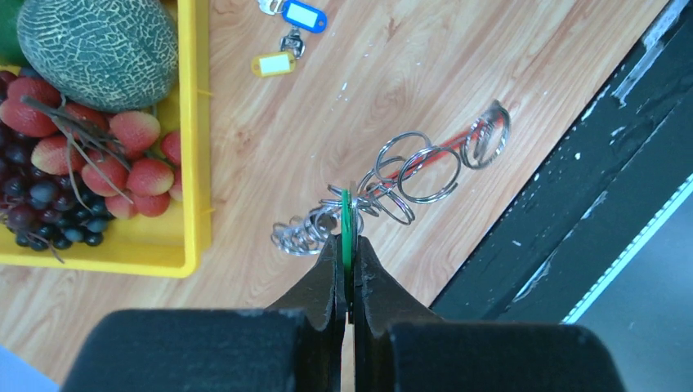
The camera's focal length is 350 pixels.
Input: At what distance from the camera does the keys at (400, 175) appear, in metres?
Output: 0.375
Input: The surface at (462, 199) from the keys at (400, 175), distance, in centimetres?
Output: 7.0
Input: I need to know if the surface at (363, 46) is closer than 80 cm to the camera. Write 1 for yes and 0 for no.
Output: 1
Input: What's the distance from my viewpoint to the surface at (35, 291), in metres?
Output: 0.442
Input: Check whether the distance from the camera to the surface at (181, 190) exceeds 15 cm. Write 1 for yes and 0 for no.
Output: 1
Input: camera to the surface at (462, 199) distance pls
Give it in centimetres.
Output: 37.2
